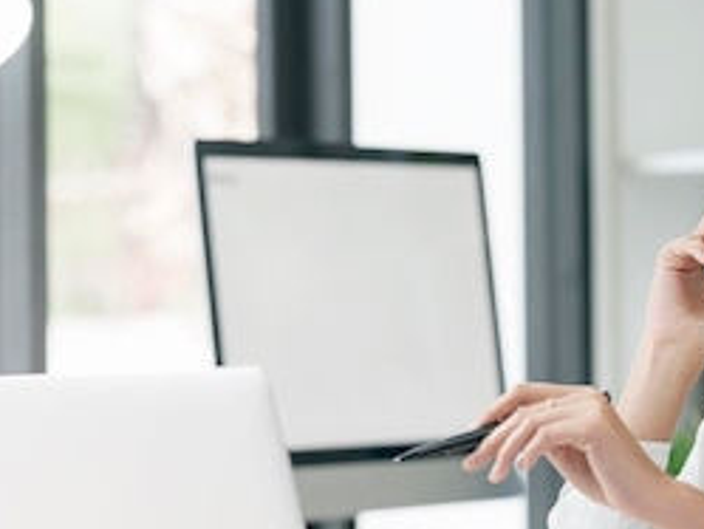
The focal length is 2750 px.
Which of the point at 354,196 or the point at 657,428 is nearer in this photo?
the point at 657,428

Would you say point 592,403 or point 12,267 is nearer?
point 592,403

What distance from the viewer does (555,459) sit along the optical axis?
2.09 meters

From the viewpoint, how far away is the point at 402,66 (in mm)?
4370

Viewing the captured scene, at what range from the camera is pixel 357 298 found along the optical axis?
3.46 metres

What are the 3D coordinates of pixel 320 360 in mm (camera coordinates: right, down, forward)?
(-38, 119, 3392)

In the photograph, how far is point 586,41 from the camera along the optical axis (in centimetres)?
466

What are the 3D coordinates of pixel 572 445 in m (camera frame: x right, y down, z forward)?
(0.16, 0.14, 2.05)

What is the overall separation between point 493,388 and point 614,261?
104 centimetres

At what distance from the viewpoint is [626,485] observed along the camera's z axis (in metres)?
2.07

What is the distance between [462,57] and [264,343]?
1.32 m

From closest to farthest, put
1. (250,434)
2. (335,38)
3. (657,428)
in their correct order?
(250,434)
(657,428)
(335,38)

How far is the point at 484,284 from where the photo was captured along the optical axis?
3.67 m

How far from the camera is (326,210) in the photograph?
3.44 metres

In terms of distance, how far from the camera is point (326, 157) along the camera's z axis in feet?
11.3

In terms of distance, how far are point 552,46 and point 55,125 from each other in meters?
1.23

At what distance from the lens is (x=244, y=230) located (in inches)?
131

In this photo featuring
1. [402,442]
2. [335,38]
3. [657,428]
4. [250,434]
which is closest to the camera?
[250,434]

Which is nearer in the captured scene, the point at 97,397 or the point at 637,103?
the point at 97,397

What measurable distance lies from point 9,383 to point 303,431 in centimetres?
146

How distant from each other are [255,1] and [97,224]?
536 mm

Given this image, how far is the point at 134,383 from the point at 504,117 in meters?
2.83

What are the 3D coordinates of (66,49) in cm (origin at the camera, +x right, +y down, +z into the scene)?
(-38, -29, 368)
